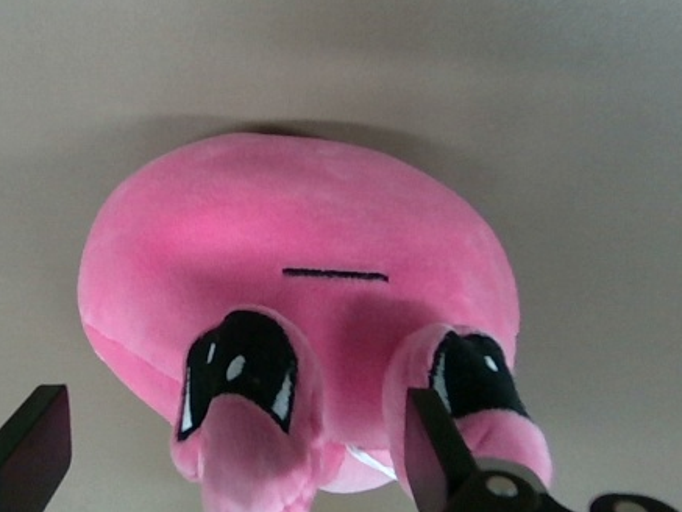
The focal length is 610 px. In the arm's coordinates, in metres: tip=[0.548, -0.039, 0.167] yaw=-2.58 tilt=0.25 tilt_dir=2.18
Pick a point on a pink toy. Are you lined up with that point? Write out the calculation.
Pink toy: pixel (278, 283)
Going straight down, the gripper lands at: (236, 425)
Gap right in the image ≈ 0.013 m
Gap up in the image ≈ 0.019 m
Image right, in the arm's axes = (cos(yaw), sin(yaw)) = (cos(-2.58), sin(-2.58)) = (-0.846, -0.533)
Image up, in the arm's axes = (-sin(yaw), cos(yaw)) = (0.533, -0.846)
Move = gap right · image right + gap up · image up = 0.013 · (-0.846, -0.533) + 0.019 · (0.533, -0.846) = (-0.001, -0.023) m
Goal = tip + move = (0.548, -0.039) + (-0.001, -0.023) = (0.547, -0.062) m
Length of the move = √((-0.001)² + (-0.023)²) = 0.023 m
Lined up (within 0.02 m)? 0.023 ≥ 0.02, so no
